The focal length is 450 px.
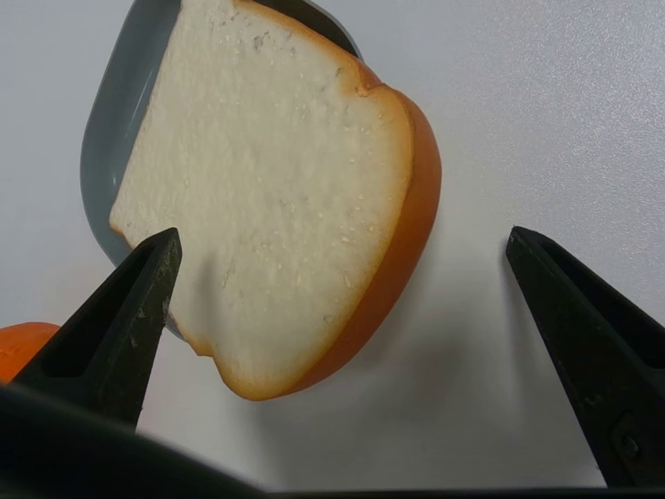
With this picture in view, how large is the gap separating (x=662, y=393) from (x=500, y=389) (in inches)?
3.08

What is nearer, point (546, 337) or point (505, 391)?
point (546, 337)

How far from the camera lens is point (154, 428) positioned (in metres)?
0.226

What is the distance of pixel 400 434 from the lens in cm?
16.2

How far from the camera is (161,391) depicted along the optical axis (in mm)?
222

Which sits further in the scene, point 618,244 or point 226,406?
point 226,406

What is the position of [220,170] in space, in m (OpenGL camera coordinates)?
(-0.037, 0.026, -0.146)

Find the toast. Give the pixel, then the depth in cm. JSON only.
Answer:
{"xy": [269, 194], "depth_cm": 13.0}

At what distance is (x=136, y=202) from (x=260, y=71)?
8.3 centimetres

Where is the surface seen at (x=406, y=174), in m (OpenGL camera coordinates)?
(0.017, 0.017, -0.104)

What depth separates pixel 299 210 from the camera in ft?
0.400

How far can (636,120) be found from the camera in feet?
0.407

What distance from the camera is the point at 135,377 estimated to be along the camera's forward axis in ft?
0.270

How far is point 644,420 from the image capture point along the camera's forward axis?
74 millimetres

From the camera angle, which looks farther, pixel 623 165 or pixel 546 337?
pixel 623 165

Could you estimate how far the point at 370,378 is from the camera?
0.545ft

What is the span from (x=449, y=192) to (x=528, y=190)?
23 millimetres

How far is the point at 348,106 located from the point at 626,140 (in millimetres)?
77

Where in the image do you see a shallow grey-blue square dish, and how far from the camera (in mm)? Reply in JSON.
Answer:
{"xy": [105, 146], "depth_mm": 201}
